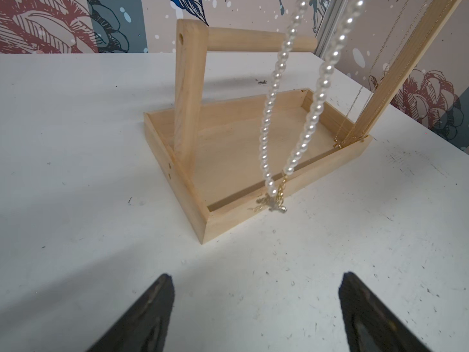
Suppose the picture were reflected as in a mirror. Where would the gripper sit relative to the wooden rod at (395, 79), right or left? Format: JSON -> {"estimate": "right"}
Turning the photo 90 degrees so its left edge becomes the bottom, would the wooden rod at (395, 79) be above or below the gripper? Format: JSON -> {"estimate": "above"}
